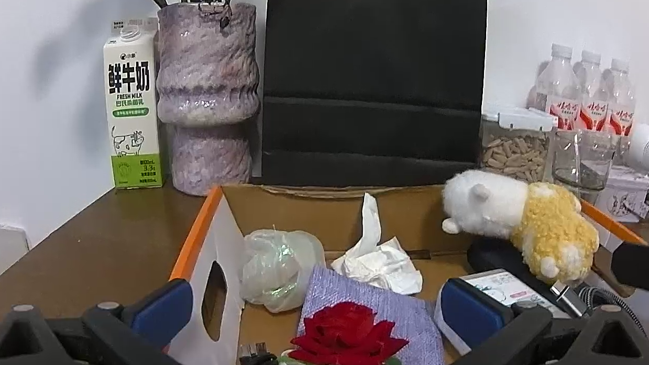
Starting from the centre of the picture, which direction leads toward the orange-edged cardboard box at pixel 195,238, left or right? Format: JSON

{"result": "left"}

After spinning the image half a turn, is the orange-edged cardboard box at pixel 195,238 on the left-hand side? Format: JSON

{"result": "no"}

